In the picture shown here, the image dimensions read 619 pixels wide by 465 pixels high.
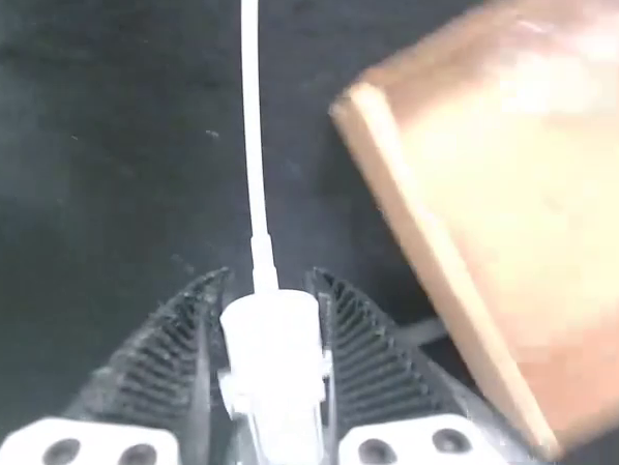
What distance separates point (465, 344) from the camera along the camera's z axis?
205 mm

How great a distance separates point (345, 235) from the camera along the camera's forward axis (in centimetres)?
21.5

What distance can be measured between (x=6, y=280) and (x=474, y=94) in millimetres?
222

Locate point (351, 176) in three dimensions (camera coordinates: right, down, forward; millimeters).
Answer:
(19, -25, 211)

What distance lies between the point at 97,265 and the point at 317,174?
105mm

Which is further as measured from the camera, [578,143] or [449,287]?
[578,143]

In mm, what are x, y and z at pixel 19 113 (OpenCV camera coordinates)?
(-120, -49, 190)

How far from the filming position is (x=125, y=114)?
196mm

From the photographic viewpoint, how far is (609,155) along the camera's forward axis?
228mm

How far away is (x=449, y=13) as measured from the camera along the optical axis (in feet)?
0.679

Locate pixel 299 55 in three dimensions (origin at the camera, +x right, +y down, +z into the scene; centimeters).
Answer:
(-0.4, -7.6, 20.1)

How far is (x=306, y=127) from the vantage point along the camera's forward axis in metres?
0.206

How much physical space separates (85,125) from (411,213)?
0.454 ft

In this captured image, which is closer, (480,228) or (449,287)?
(449,287)

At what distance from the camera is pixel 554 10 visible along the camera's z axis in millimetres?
212

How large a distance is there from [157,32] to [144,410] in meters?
0.162

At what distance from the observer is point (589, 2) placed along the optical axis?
0.696 ft

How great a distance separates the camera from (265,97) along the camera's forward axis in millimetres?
202

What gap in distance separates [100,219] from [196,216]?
4.0 cm

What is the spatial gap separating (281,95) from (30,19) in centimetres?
10.6
